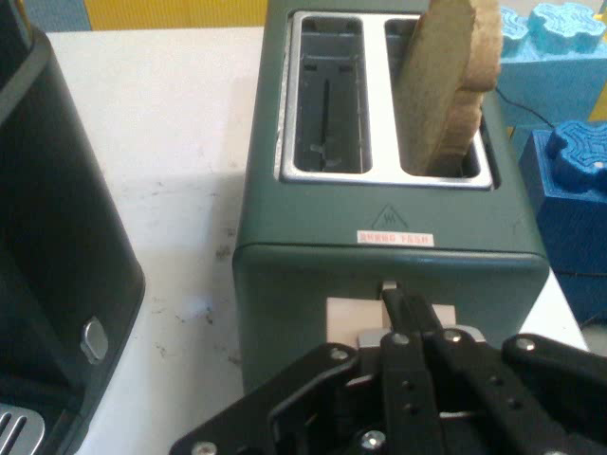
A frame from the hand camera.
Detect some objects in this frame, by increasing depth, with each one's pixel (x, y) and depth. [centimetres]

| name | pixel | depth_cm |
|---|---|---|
| green toaster | [332, 207] | 23.8 |
| bread slice | [451, 59] | 26.3 |
| black coffee machine | [72, 280] | 29.5 |
| dark blue toy block | [563, 170] | 82.5 |
| dark blue toy block | [586, 296] | 96.9 |
| light blue toy block | [554, 61] | 104.6 |

